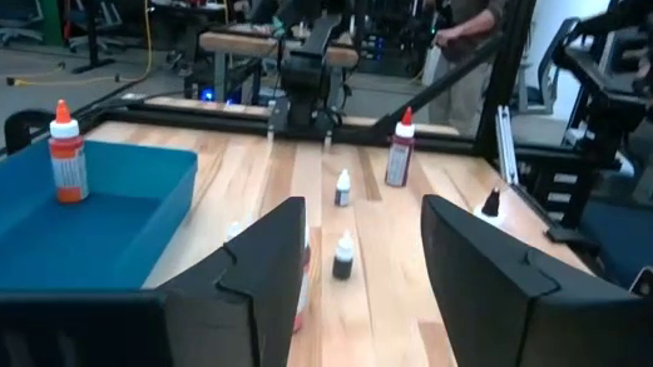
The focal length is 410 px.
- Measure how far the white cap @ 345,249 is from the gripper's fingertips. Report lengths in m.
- 0.308 m.
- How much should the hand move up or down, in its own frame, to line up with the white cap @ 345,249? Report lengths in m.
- Down 0.181 m.
